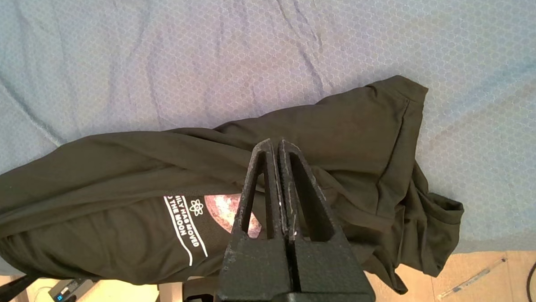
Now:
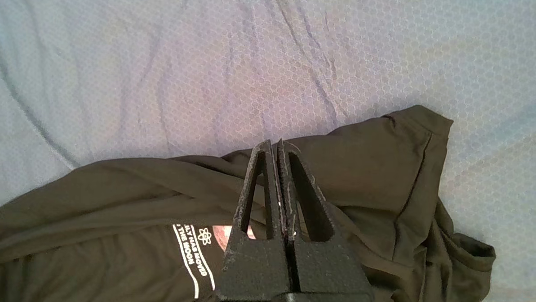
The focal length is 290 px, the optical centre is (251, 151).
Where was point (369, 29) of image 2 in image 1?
[353, 5]
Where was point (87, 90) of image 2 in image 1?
[73, 65]
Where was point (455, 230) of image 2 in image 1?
[430, 190]
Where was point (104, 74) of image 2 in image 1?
[91, 48]
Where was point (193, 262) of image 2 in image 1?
[185, 233]
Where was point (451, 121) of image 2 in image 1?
[426, 89]
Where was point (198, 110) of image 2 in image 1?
[189, 84]
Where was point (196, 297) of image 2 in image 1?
[190, 265]
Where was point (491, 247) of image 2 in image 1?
[460, 203]
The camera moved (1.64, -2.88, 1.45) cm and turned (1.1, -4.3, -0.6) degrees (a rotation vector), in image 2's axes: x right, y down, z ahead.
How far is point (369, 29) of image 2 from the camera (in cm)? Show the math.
In image 1: (353, 5)
Lens distortion: small
Without the rotation = (353, 5) rotated by (-1.1, 4.3, 0.6) degrees = (379, 9)
Parallax in y = 9 - 29 = -20 px
Pixels from centre = 9 - 151 = -142 px
Depth = (focal length * move down - pixels from centre * move ahead) / parallax = (290 * (-2.88) - (-142) * 1.45) / (-20) = (-835.2 - (-205.9)) / (-20) = -629.3 / (-20) = 31.5 cm
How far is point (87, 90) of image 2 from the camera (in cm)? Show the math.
In image 1: (73, 65)
Lens distortion: small
Without the rotation = (73, 65) rotated by (-1.1, 4.3, 0.6) degrees = (103, 73)
Parallax in y = 73 - 90 = -17 px
Pixels from centre = 73 - 151 = -78 px
Depth = (focal length * move down - pixels from centre * move ahead) / parallax = (290 * (-2.88) - (-78) * 1.45) / (-17) = (-835.2 - (-113.1)) / (-17) = -722.1 / (-17) = 42.5 cm
